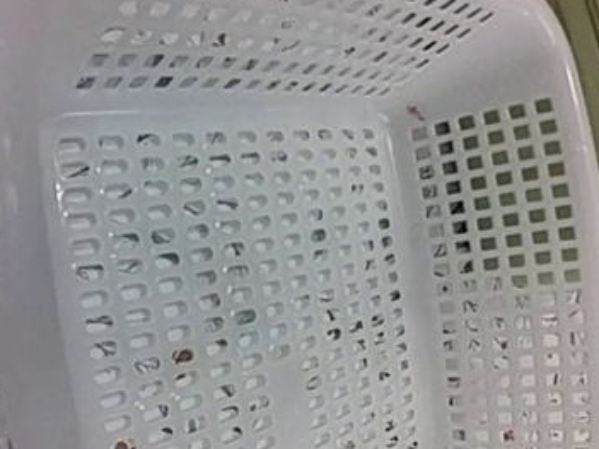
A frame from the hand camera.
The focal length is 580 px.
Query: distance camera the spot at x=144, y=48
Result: 18.5 cm
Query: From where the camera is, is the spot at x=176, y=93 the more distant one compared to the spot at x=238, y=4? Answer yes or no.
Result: yes
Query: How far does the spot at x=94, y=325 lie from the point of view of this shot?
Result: 20.4 cm
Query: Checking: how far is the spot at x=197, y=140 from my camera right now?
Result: 24.0 cm
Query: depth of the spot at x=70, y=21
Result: 15.2 cm
